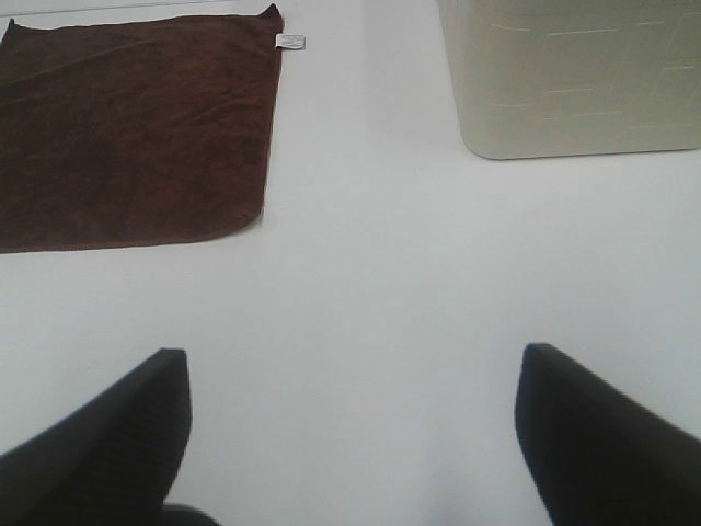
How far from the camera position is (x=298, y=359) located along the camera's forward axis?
0.375 meters

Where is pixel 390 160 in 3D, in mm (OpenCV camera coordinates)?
(36, -76, 495)

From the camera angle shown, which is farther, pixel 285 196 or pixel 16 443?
pixel 285 196

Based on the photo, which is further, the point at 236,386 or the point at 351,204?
the point at 351,204

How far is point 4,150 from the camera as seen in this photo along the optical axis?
0.514m

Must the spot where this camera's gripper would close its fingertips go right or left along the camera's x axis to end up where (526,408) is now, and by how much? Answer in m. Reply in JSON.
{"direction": "right", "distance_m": 0.037}

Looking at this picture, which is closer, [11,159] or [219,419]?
[219,419]

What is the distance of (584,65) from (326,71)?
0.272 meters

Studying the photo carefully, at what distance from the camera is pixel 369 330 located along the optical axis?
387 millimetres

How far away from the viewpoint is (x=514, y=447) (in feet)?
1.091

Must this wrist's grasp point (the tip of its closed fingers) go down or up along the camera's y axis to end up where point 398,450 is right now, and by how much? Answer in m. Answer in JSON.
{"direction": "down", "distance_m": 0.094}

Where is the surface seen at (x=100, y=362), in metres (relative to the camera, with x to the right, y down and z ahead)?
(-0.173, 0.082, 0.382)

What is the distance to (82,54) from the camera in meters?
0.605

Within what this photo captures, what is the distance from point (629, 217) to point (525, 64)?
15.1 cm

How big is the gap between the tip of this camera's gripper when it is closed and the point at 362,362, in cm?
25.6

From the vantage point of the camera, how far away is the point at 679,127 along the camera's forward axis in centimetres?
45.7

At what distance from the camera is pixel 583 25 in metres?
0.377

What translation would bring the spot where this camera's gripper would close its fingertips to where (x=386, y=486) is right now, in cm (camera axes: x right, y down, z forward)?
(2.0, 11.0, 20.2)

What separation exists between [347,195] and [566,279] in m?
0.187

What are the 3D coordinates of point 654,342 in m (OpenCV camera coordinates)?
(0.204, 0.066, 0.373)

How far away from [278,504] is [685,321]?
296mm

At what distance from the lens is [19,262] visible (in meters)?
0.440

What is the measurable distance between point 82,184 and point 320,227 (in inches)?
8.47

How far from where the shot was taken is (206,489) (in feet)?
1.071

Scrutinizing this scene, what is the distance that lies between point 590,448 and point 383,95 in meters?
0.499
